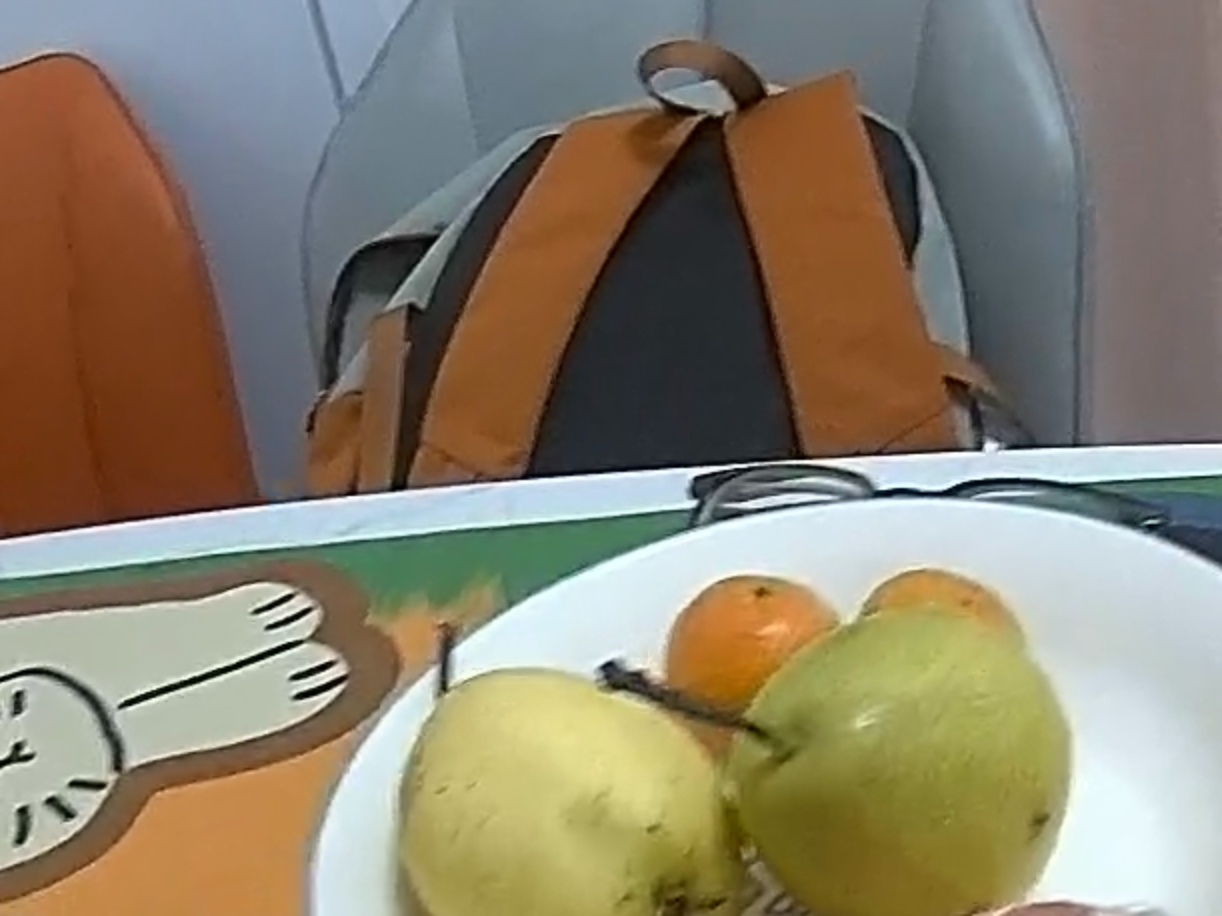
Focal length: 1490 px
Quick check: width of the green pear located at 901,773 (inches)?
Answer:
2.3 inches.
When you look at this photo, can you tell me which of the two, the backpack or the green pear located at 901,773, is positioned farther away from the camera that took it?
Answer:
The backpack.
